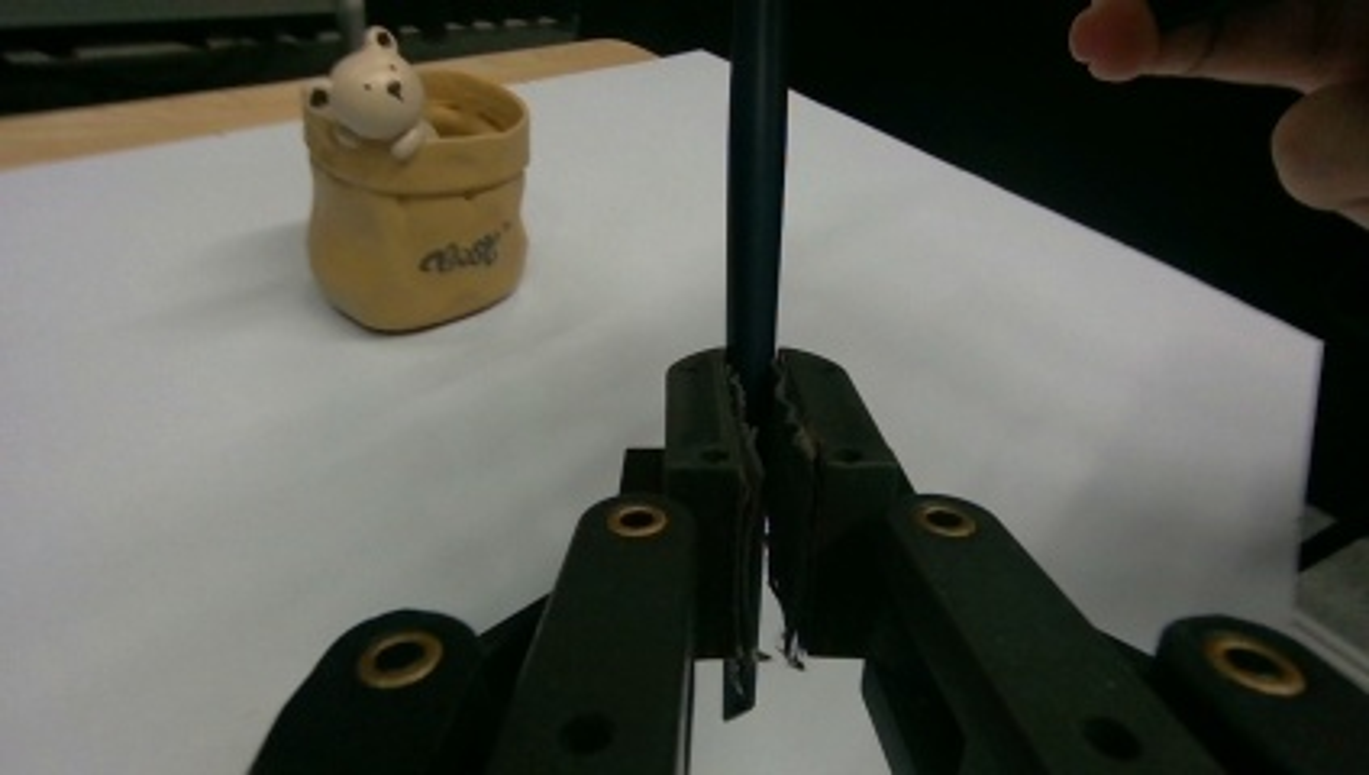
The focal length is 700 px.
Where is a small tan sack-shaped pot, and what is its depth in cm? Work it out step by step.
Position in the image: (414, 217)
Edge pixels: (313, 204), (520, 198)
Span in the image = √((520 − 313)² + (204 − 198)²) = 207 px
Real span ≈ 7.2 cm
Depth = focal length × real span ÷ span in the image = 700 × 7.2 ÷ 207 = 24.3 cm
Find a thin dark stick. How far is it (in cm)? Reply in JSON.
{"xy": [757, 124], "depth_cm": 9.6}
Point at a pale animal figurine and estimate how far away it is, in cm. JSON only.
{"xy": [369, 98], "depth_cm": 20.5}
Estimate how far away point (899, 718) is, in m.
0.071
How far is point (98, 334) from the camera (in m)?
0.239
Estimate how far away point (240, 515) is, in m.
0.199
